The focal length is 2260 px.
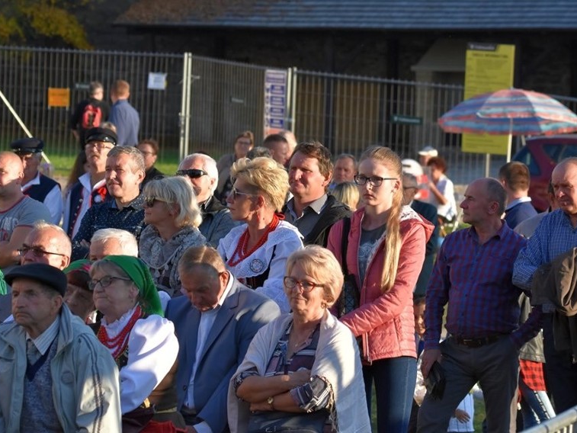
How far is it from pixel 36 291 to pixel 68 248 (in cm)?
269

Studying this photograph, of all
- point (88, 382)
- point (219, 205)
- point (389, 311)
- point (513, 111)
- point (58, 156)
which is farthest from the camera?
point (58, 156)

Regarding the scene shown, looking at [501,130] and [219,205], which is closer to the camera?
[219,205]

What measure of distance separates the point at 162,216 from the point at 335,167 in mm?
6408

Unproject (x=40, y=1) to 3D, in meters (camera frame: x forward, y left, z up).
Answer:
(58.12, 6.38, 5.55)

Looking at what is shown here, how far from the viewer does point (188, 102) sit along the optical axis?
121ft

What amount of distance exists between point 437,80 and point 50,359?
46.0 meters

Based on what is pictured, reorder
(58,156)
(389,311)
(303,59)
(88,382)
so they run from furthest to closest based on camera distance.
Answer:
(303,59) > (58,156) > (389,311) > (88,382)

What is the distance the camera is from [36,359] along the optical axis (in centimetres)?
933

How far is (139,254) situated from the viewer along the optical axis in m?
13.2

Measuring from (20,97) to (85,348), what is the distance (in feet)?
111

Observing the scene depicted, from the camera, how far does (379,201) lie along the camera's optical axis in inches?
481

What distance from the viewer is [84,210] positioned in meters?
17.5

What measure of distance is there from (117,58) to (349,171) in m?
39.9

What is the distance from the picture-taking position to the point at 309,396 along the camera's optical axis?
10.2 m

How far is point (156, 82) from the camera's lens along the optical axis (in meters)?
37.2

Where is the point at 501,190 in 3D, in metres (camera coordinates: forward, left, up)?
(13.19, -1.24, 0.15)

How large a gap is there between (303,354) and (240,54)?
50.3m

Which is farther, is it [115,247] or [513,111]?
[513,111]

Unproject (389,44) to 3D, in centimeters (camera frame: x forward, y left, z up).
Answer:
(5605, -250, 427)

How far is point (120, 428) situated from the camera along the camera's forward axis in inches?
366

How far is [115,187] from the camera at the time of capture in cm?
1491

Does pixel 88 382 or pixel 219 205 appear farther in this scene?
pixel 219 205
